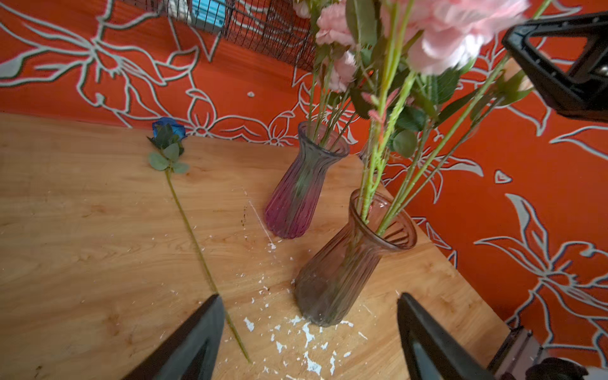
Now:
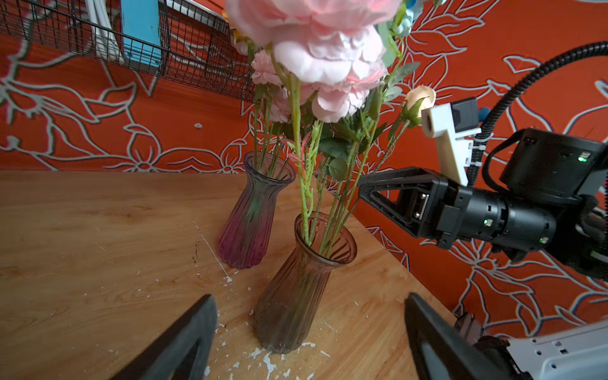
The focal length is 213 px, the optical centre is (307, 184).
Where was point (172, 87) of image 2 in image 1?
[230, 53]
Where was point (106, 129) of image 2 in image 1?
[171, 92]
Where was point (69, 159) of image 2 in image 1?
[141, 118]
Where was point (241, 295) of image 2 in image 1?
[284, 263]
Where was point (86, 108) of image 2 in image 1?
[156, 71]
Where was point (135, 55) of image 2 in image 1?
[202, 14]
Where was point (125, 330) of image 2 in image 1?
[184, 275]
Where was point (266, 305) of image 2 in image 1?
[309, 277]
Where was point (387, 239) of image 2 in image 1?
[434, 232]
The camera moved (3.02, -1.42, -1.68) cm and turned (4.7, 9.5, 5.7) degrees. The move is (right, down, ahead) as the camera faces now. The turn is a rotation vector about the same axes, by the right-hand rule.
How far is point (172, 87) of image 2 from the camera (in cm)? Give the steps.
In image 1: (230, 53)
Lens distortion: small, but non-square pixels can throw off triangulation
Depth ≈ 52.8 cm
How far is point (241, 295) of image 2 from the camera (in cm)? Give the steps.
In image 1: (284, 263)
Lens distortion: small, but non-square pixels can throw off triangulation
Depth ≈ 41.1 cm
